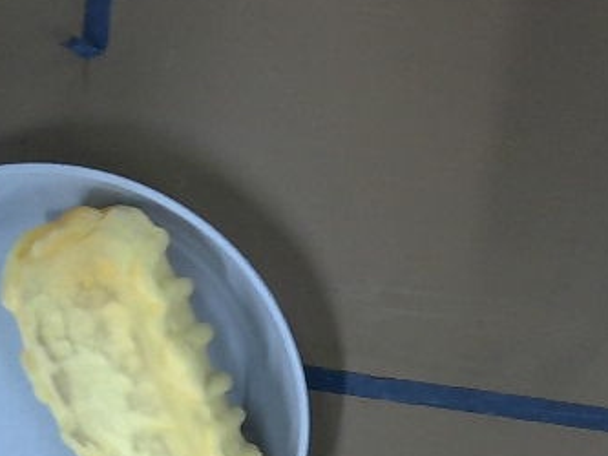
Give me the range from the camera to the surface at x=256, y=148. In centimeters, please. Number only. 32.7
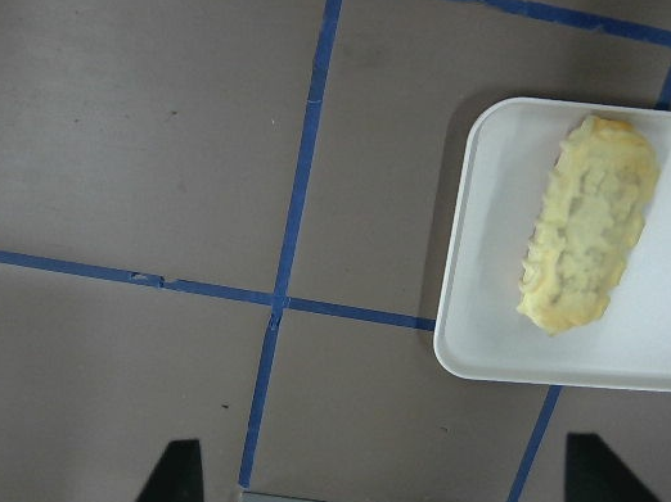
Give me the range from the camera to the surface at x=328, y=430. In centimeters, please. Number only. 50.4
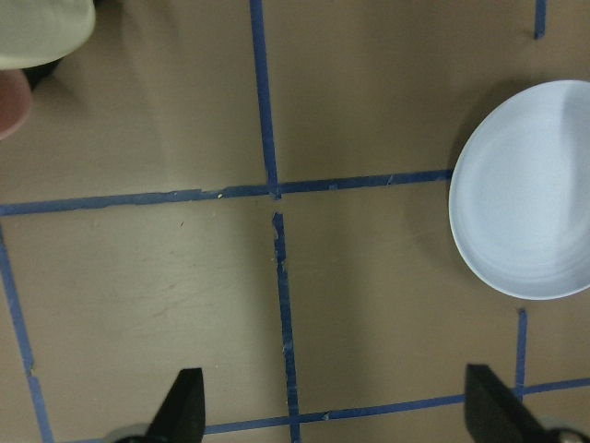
Give me the range from the camera to the surface at x=30, y=50. In centimeters, please. Number only. 23.0
